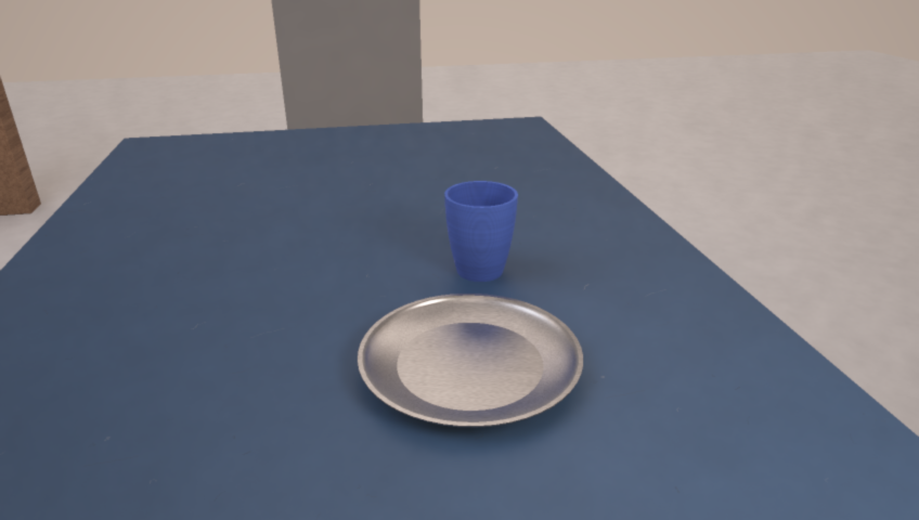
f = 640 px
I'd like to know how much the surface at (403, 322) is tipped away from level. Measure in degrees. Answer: 23
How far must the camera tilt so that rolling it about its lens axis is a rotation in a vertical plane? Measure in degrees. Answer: 27
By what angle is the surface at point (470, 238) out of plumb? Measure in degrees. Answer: 7
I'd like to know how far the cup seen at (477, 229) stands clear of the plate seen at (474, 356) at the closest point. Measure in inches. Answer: 2
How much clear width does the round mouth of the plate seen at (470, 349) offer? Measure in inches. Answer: 7
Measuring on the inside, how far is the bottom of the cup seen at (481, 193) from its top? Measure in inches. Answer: 3
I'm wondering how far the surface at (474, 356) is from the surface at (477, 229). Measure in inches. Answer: 5
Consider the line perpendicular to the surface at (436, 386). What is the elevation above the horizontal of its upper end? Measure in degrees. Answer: 90
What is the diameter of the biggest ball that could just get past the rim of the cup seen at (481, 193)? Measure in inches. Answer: 3
